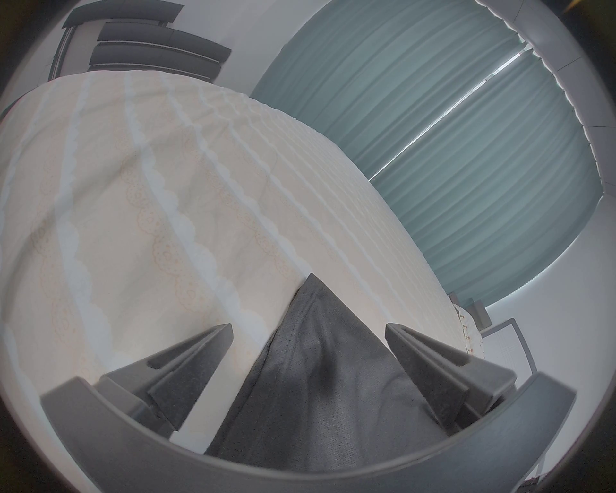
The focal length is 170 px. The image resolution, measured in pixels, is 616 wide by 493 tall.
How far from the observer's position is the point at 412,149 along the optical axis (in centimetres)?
102.4

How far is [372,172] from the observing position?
1239 millimetres

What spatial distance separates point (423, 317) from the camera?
342 mm

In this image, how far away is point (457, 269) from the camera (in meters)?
1.151

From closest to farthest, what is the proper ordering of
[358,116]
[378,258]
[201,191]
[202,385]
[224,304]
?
[202,385] → [224,304] → [201,191] → [378,258] → [358,116]

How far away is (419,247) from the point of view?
1.263 m

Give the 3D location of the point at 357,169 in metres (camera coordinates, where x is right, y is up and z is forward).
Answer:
(0.323, 0.498, 0.988)

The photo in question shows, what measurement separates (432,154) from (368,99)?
662mm

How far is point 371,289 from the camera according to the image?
236mm

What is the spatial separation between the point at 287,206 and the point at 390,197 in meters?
1.297

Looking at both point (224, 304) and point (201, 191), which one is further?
point (201, 191)

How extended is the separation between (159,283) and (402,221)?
149.0cm

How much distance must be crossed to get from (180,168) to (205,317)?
13.5cm

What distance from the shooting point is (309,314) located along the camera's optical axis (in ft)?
0.442

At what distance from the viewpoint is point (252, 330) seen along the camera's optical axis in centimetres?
10.1

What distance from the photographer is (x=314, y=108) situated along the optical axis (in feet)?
4.026

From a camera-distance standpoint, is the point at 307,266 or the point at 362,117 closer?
the point at 307,266

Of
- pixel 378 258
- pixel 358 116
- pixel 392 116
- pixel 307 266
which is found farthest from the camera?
pixel 358 116

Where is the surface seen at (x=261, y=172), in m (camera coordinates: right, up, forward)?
(-0.063, 0.101, 0.211)

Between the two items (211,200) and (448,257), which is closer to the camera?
(211,200)

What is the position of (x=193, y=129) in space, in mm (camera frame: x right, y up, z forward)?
(-144, 148, 157)

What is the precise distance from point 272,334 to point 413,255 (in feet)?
2.438

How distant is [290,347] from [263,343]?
2.1 cm
